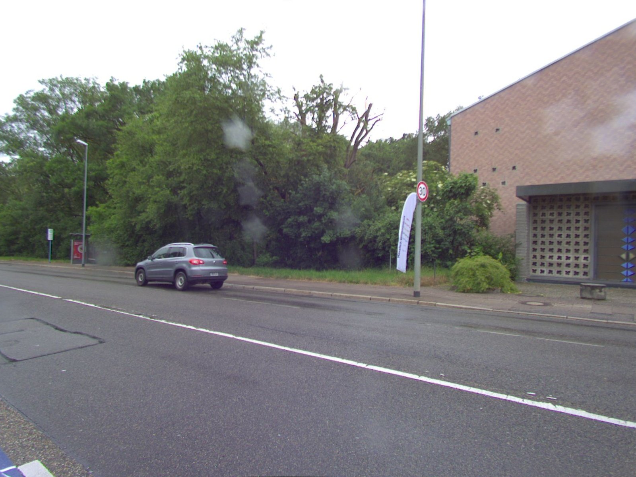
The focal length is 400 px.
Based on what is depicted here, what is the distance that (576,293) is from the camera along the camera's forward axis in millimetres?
13483

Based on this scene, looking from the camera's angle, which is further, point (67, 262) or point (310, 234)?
point (67, 262)

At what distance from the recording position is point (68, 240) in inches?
1634

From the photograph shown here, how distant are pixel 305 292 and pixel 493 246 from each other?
909 cm

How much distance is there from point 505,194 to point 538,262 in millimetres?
5322

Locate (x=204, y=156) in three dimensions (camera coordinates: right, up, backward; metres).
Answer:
(-5.62, 3.92, -19.18)

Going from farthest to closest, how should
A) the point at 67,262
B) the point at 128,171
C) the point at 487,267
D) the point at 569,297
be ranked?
1. the point at 67,262
2. the point at 128,171
3. the point at 487,267
4. the point at 569,297

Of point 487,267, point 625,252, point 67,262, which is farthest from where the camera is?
point 67,262

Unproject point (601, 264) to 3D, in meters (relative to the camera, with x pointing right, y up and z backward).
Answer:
(11.39, -1.04, -16.87)

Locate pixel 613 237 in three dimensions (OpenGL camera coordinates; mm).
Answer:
(11738, 24, -16735)

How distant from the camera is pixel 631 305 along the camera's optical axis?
35.0ft

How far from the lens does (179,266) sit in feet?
44.9

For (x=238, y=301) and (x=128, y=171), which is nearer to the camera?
(x=238, y=301)

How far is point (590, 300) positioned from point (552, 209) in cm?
744

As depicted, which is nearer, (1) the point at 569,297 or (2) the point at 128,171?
(1) the point at 569,297

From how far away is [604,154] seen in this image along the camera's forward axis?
19793 mm

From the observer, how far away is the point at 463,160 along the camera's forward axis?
2340cm

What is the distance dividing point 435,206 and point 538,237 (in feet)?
14.9

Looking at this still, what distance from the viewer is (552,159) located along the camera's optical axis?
2097cm

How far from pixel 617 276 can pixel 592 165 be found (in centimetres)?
615

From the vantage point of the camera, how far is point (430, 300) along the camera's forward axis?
11583mm

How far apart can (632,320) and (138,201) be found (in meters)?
29.6

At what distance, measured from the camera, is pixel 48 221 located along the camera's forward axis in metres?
46.8
